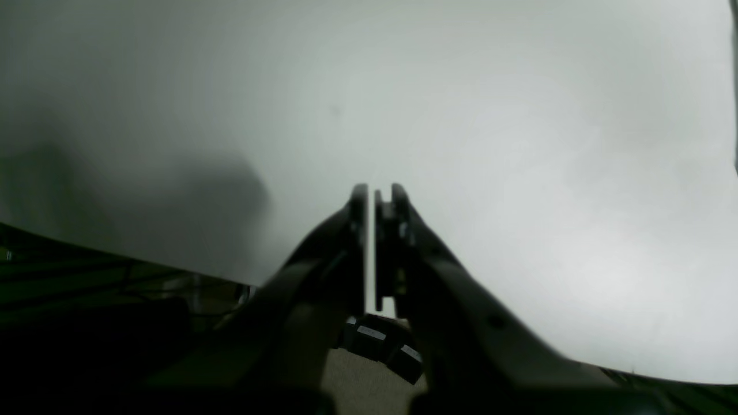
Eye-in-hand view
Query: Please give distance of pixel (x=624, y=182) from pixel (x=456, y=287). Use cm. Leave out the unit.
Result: 18.3
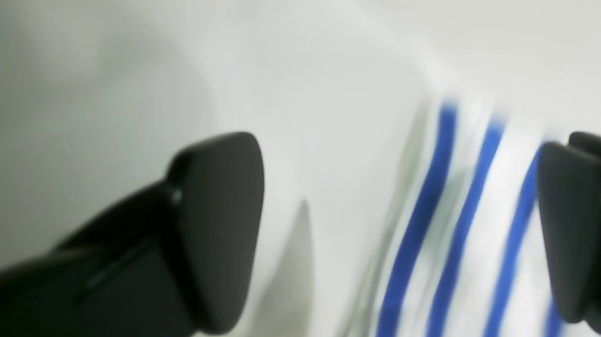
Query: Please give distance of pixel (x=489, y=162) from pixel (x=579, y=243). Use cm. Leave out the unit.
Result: 7.0
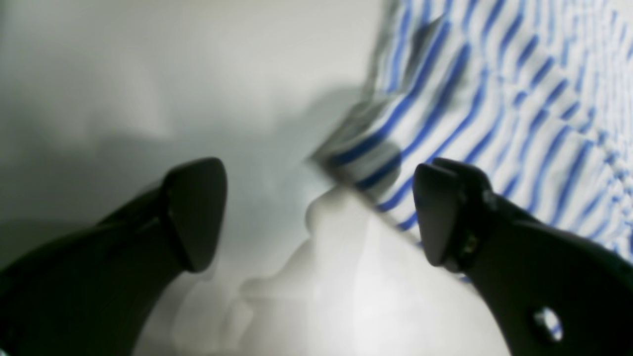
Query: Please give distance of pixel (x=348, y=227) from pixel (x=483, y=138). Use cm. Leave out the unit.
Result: 11.7
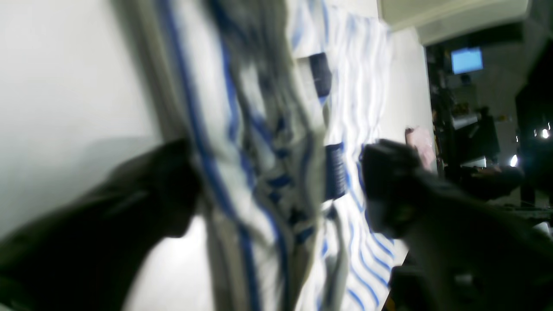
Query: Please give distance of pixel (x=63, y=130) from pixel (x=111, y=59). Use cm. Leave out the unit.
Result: 2.7
